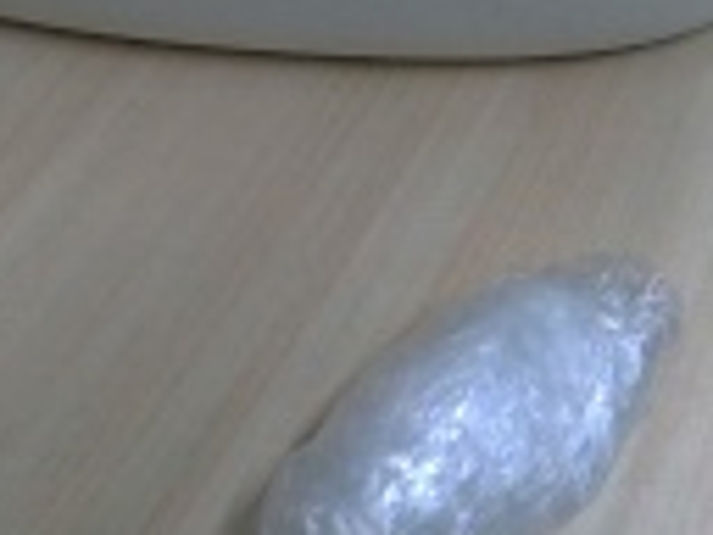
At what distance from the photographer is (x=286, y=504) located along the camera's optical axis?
11.9 cm

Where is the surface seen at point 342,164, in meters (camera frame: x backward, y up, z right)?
(-0.165, 0.014, -0.002)

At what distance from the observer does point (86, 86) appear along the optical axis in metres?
0.165

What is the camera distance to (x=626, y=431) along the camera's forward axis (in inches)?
5.46

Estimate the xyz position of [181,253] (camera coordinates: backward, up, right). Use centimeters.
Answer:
(-15.2, 0.2, -2.2)

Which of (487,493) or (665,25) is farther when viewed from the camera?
(665,25)

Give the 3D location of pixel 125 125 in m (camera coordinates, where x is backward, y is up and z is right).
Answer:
(-0.162, 0.019, -0.031)

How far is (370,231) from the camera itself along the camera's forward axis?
0.159 m

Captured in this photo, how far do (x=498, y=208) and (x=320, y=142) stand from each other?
25 millimetres

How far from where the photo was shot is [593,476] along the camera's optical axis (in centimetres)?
13.3

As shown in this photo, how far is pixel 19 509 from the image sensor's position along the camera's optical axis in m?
0.128

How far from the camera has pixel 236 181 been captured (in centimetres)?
16.0

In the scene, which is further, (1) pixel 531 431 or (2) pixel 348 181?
(2) pixel 348 181

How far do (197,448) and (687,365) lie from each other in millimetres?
63

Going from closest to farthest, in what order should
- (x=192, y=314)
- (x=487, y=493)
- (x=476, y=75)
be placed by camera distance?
(x=487, y=493)
(x=192, y=314)
(x=476, y=75)

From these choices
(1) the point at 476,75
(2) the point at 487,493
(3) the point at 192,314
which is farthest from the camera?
(1) the point at 476,75

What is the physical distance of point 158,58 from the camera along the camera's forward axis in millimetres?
170

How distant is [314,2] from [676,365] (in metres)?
0.066

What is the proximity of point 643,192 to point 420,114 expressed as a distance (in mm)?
32

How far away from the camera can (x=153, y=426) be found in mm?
137

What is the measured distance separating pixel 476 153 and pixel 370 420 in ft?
0.193

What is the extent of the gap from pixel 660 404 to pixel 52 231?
7.7 centimetres

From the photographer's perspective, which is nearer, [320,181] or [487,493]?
[487,493]
